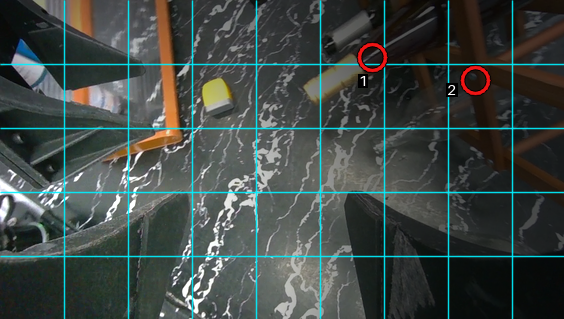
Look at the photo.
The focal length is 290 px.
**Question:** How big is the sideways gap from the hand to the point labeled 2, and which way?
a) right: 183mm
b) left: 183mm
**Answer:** a)

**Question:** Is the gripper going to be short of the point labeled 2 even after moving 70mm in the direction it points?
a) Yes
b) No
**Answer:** a)

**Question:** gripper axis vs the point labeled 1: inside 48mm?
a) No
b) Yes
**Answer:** a)

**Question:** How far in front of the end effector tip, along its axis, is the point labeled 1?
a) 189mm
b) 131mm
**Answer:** a)

